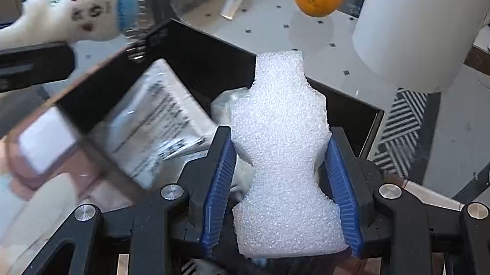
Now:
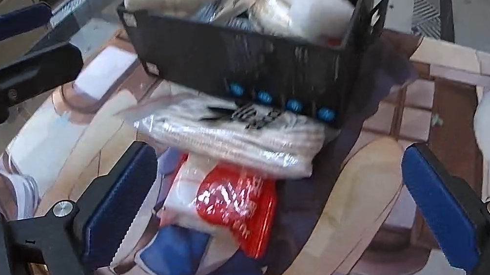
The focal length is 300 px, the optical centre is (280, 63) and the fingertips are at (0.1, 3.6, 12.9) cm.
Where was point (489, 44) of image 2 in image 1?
[464, 177]
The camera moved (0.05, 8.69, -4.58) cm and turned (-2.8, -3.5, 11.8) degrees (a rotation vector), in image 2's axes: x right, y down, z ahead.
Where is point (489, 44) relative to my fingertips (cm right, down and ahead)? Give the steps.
Same point in image 1: (464, 177)
Lens distortion: too large to triangulate
Depth by eye ≈ 24.8 cm
Right of the camera ≈ 21.0 cm
Down from the camera ≈ -1.9 cm
From the fingertips = (right, down, depth) - fingertips = (21.0, -1.9, 24.8) - (0.1, 3.6, 12.9) = (20.9, -5.5, 11.9) cm
Would closing now pinch that exact spot? no
